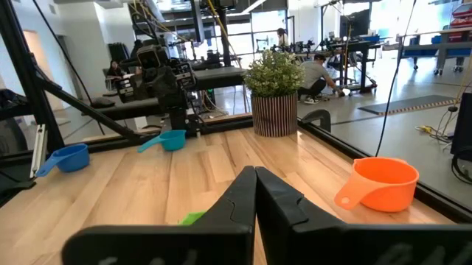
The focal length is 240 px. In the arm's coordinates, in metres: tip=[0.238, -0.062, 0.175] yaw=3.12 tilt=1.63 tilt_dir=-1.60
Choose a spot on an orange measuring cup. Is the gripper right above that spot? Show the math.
Orange measuring cup: pixel (379, 187)
Where the gripper would land: below the picture
Error right in the picture ~ 0.174 m
Error up in the picture ~ 0.189 m
Picture right, in the arm's axes = (cos(yaw), sin(yaw)) = (cos(3.12), sin(3.12)) = (-1.000, 0.022)
Picture up, in the arm's axes = (-sin(yaw), cos(yaw)) = (-0.022, -1.000)
Move = error right * picture right + error up * picture up = 0.174 * (-1.000, 0.022) + 0.189 * (-0.022, -1.000) = (-0.178, -0.185) m
New position = tip + move = (0.238, -0.062) + (-0.178, -0.185) = (0.060, -0.247) m
Length of the move = sqrt((-0.178)**2 + (-0.185)**2) = 0.257 m
Lined up (within 0.02 m)? 0.257 >= 0.02, so no
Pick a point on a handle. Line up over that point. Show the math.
Handle: pixel (359, 186)
Where the gripper would land: below the picture
Error right in the picture ~ 0.151 m
Error up in the picture ~ 0.197 m
Picture right, in the arm's axes = (cos(yaw), sin(yaw)) = (cos(3.12), sin(3.12)) = (-1.000, 0.022)
Picture up, in the arm's axes = (-sin(yaw), cos(yaw)) = (-0.022, -1.000)
Move = error right * picture right + error up * picture up = 0.151 * (-1.000, 0.022) + 0.197 * (-0.022, -1.000) = (-0.155, -0.194) m
New position = tip + move = (0.238, -0.062) + (-0.155, -0.194) = (0.083, -0.256) m
Length of the move = sqrt((-0.155)**2 + (-0.194)**2) = 0.248 m
Lined up to begin with (within 0.02 m)? 0.248 >= 0.02, so no
